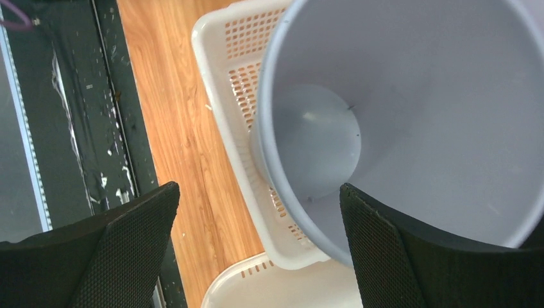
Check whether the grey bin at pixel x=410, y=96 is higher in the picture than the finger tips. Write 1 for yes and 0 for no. 1
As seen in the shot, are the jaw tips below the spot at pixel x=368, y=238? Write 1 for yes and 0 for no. 0
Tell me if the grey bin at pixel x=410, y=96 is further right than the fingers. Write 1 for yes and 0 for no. 1
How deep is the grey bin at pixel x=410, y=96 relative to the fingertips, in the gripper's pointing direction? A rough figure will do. ~0.20 meters
